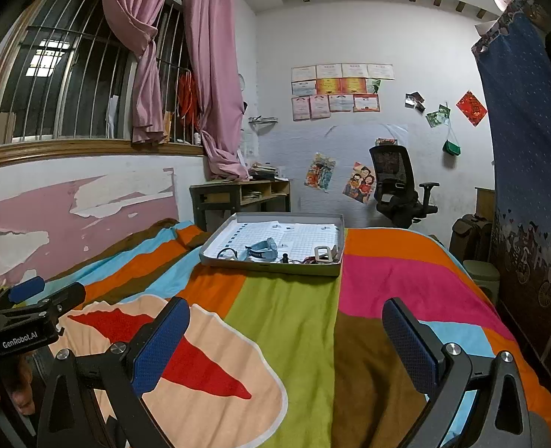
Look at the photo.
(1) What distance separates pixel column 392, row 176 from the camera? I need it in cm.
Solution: 171
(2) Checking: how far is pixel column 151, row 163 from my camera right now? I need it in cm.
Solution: 119
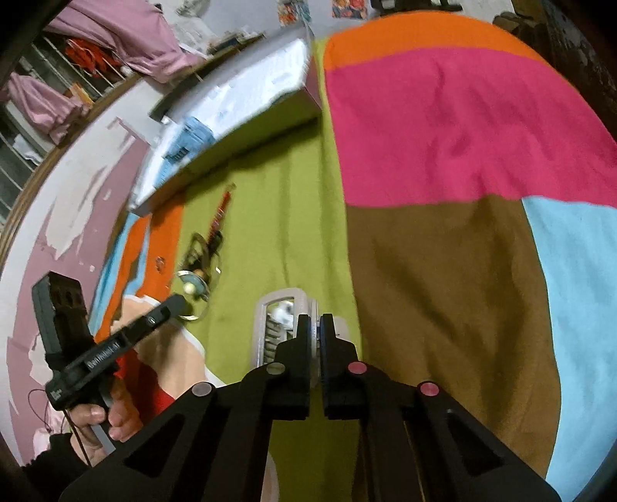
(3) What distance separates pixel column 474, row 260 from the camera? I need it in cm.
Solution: 12
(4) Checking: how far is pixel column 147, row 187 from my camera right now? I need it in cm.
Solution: 31
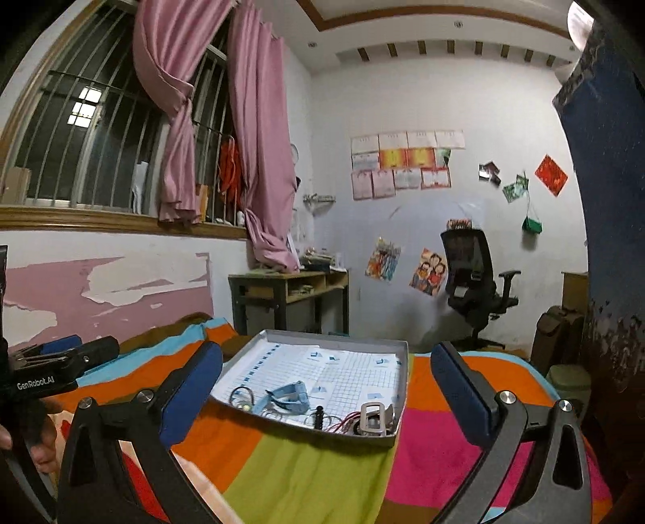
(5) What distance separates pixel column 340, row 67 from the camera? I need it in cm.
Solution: 231
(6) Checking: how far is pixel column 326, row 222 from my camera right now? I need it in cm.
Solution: 247
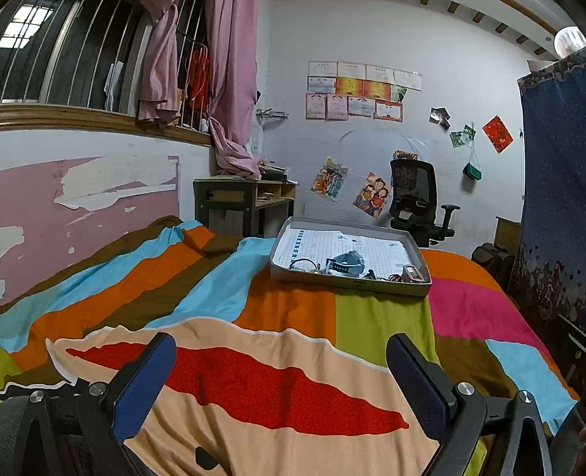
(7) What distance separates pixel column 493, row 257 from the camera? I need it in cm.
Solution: 122
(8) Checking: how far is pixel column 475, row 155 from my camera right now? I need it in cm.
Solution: 200
